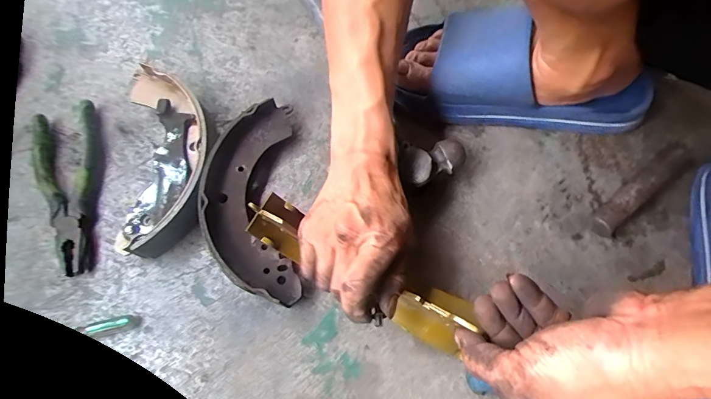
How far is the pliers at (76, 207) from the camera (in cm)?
43.1
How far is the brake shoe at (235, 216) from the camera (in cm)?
40.6
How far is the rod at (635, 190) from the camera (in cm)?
41.2
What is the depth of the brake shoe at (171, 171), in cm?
42.6
